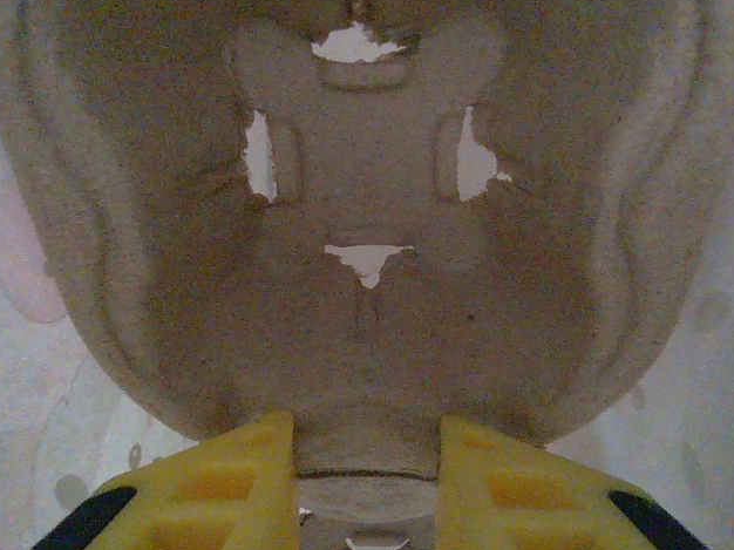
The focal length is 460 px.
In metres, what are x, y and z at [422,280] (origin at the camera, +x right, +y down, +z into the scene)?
(0.014, 0.001, 0.116)

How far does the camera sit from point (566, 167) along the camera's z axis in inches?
3.31

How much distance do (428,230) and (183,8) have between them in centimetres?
7.1

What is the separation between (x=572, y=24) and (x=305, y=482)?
95 millimetres

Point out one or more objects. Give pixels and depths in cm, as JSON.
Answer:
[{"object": "brown pulp cup carrier", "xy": [366, 168], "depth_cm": 11.3}]

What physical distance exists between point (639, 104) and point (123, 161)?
0.265 ft

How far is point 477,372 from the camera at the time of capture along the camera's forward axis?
3.87 inches

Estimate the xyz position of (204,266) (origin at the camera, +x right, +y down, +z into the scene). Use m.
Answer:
(-0.035, -0.002, 0.100)

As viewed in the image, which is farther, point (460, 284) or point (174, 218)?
point (460, 284)

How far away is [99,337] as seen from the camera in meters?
0.082

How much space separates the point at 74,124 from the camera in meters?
0.068

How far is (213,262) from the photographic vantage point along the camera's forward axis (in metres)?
0.103

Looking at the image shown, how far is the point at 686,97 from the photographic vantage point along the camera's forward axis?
6.5 centimetres

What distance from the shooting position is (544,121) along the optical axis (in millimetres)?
90

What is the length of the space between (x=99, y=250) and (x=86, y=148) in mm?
17

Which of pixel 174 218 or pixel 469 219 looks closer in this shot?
pixel 174 218

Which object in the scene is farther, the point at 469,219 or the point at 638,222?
the point at 469,219

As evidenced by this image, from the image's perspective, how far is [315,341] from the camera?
0.105 metres
